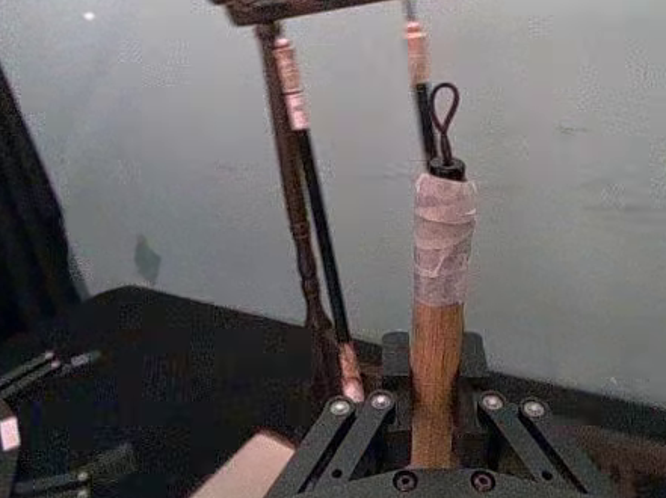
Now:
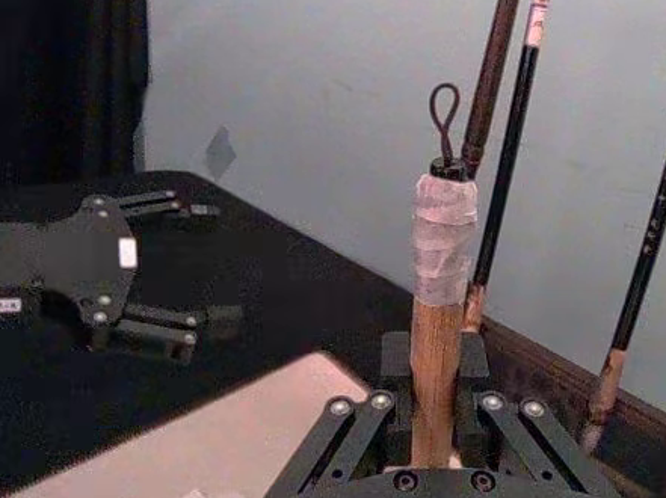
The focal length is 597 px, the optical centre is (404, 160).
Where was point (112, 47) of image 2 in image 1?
[12, 192]
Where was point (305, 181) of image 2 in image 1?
[225, 263]
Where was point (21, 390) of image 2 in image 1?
out of view
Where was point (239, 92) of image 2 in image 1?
[140, 199]
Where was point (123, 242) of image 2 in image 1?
[3, 424]
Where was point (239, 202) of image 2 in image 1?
[176, 300]
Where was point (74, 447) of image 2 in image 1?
out of view
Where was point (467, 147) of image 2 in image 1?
[292, 225]
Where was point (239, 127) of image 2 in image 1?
[152, 230]
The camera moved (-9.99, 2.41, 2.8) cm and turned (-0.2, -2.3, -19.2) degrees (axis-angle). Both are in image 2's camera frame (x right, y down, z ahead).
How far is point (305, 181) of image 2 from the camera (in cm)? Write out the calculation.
Match in image 1: (225, 263)
Lens distortion: small
With the camera's turn undone = (225, 263) rotated by (0.2, 2.3, 19.2) degrees = (227, 200)
Parallax in x = 227 - 305 = -78 px
Pixels from centre = 227 - 404 = -177 px
Depth = (focal length * move right - pixels from centre * move ahead) / parallax = (597 * (-9.99) - (-177) * 2.8) / (-78) = (-5964.03 - (-495.6)) / (-78) = -5468.43 / (-78) = 70.1 cm
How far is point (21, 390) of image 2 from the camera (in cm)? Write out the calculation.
Match in image 1: out of view, so can't triangulate
Estimated depth: about 40.2 cm
